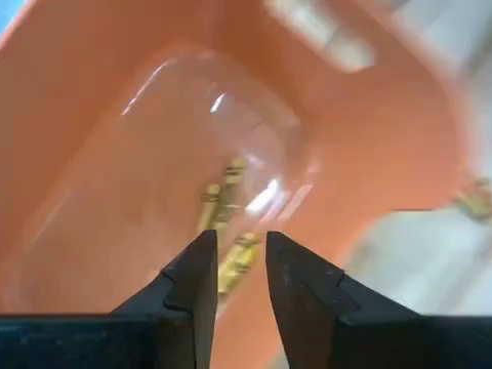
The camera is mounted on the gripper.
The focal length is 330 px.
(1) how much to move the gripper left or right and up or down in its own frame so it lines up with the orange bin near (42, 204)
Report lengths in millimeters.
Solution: left: 128, then down: 33
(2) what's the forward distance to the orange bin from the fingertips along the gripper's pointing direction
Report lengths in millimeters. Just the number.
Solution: 113
